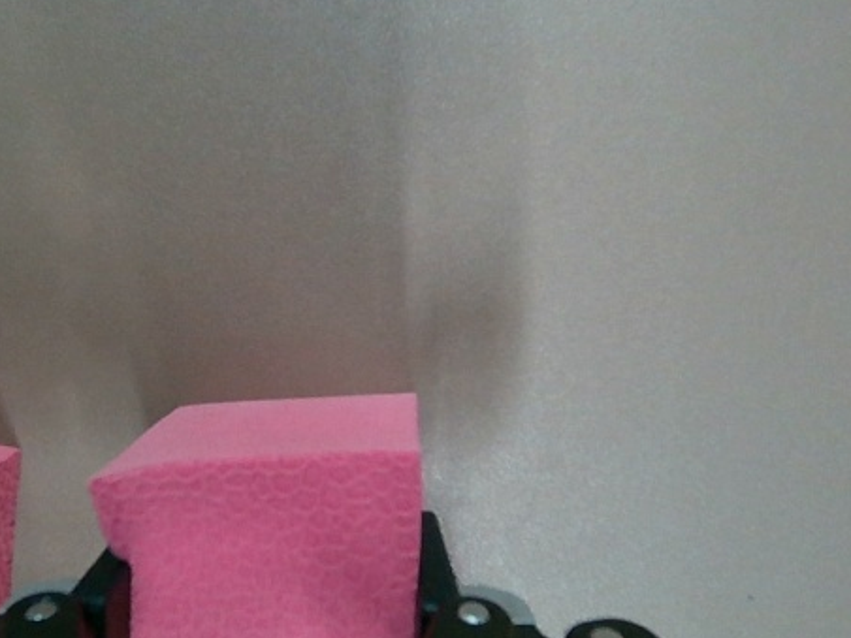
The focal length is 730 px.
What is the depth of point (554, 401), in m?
0.18
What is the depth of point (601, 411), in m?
0.18
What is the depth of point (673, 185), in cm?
17.3
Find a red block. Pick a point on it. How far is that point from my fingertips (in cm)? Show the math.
Where the fingertips would meet: at (283, 571), depth ~ 16.4 cm
Red block: at (270, 533), depth ~ 12.1 cm
Forward = object depth - fingertip depth = 12.1 - 16.4 = -4.3 cm
Right of the fingertips ~ 0.0 cm
Down from the fingertips ~ -2.3 cm
Distance = sqrt(forward**2 + right**2 + down**2) = sqrt((-4.3)**2 + 0.0**2 + (-2.3)**2) = 4.9 cm
